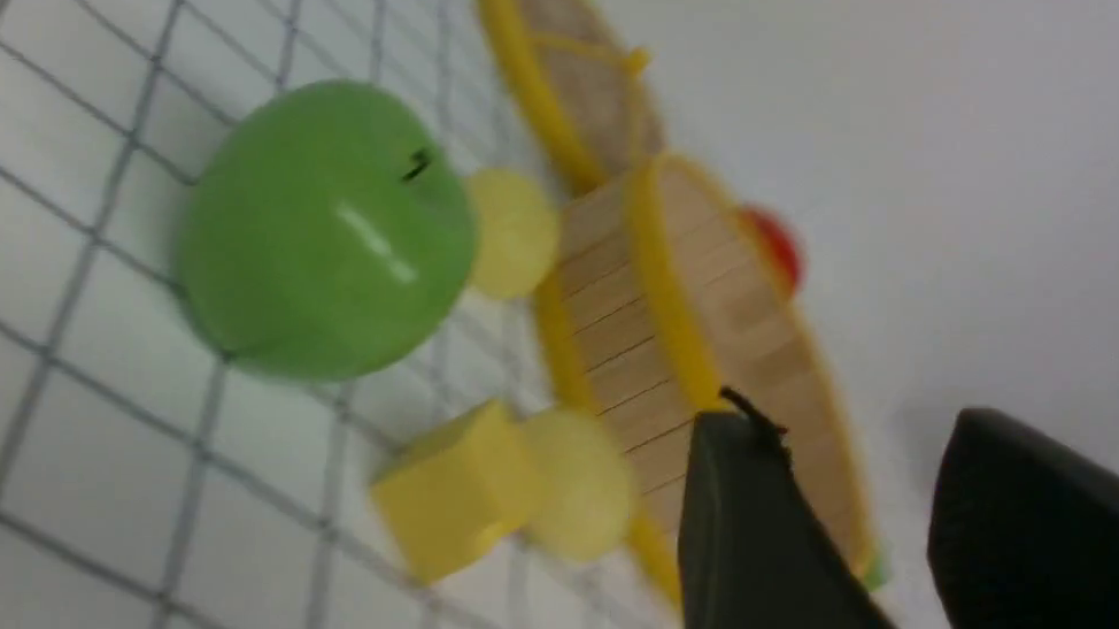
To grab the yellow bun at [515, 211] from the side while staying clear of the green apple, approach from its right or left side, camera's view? right
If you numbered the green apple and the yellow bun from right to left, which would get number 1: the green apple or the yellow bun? the yellow bun
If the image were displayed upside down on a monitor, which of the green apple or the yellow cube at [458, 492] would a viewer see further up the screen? the yellow cube
